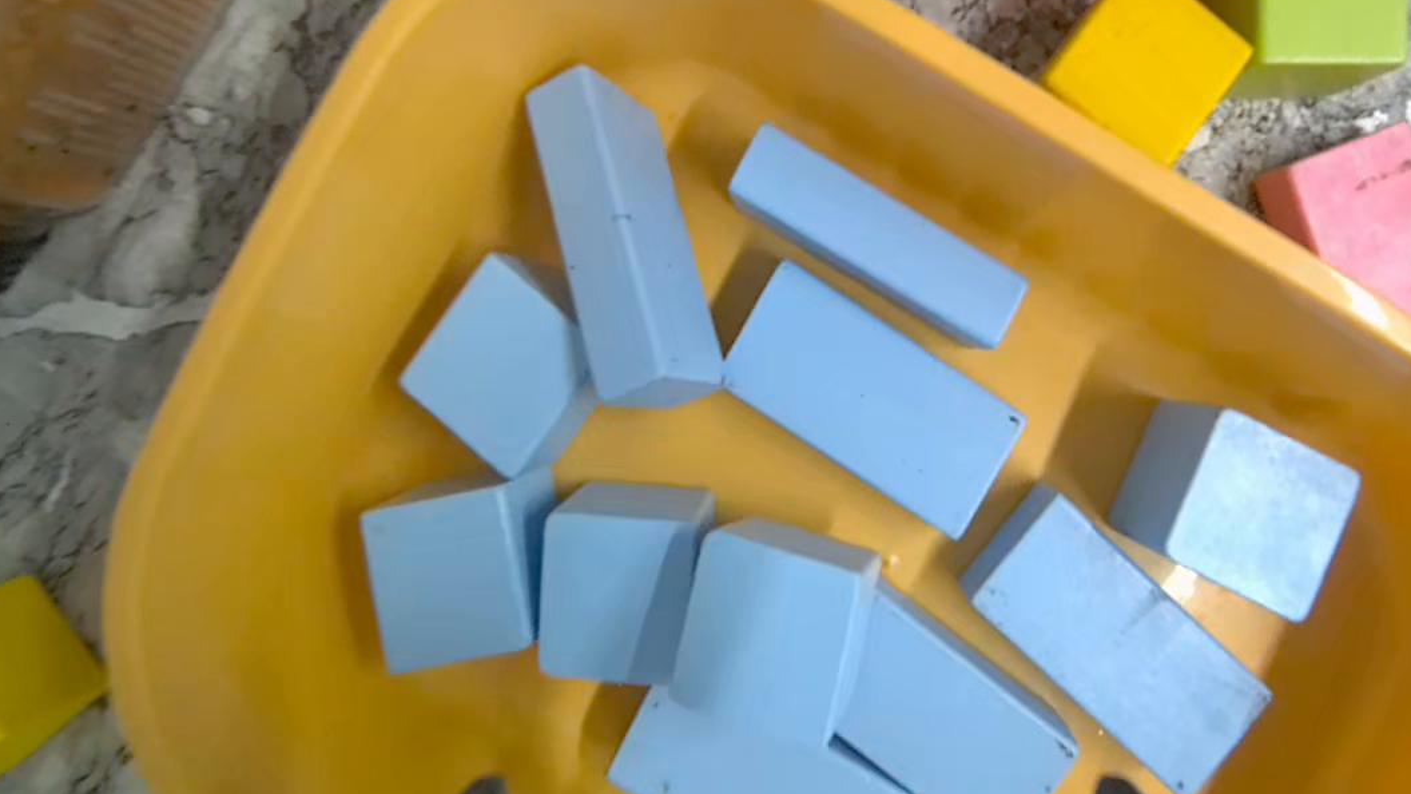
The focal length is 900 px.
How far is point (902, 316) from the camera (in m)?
0.197
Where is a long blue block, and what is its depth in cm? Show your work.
Pixel: (1052, 579)
Edge pixels: (999, 532), (1231, 751)
Size in pixels = sqrt((1231 - 999)^2 + (751 - 532)^2) = 319 px
Physical size ≈ 6.3 cm
Distance = focal length * physical size / size in pixels = 900 * 6.3 / 319 = 17.8 cm
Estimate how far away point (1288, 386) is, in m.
0.175
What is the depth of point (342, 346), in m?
0.165
